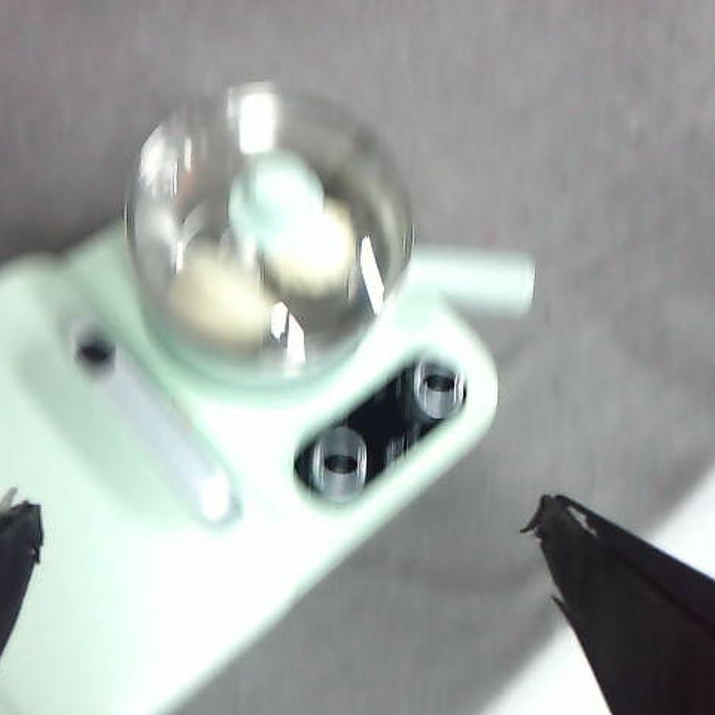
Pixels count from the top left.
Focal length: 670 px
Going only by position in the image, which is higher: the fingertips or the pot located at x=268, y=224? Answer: The pot located at x=268, y=224.
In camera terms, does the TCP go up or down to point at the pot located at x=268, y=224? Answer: Up.
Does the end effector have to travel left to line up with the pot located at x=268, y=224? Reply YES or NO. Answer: YES.
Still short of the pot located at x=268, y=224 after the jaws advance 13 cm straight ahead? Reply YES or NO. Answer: YES.
